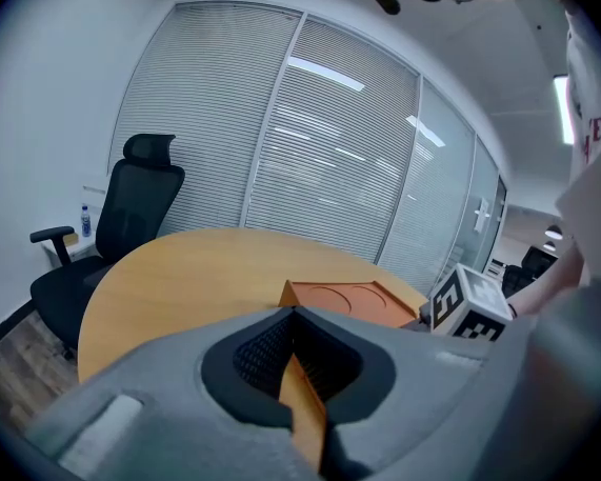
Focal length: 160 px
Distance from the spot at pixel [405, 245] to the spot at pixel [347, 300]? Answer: 129.7 cm.
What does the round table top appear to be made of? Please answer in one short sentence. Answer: The table top appears to be made of wood or a wood-effect laminate.
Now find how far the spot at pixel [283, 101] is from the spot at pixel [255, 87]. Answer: 19.8 cm.
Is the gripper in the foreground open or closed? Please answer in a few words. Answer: Partly open, with the tips close together.
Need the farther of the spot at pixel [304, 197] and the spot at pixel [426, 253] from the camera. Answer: The spot at pixel [426, 253].
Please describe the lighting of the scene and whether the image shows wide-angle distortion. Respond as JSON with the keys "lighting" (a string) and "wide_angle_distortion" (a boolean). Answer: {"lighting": "bright indoor lighting", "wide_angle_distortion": true}
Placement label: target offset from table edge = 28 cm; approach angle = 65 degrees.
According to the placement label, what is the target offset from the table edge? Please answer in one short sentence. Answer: The target offset from the table edge is 28 cm.
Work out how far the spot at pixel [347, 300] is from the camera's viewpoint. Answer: 29.5 cm.
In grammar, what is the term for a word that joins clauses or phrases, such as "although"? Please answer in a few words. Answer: A conjunction.
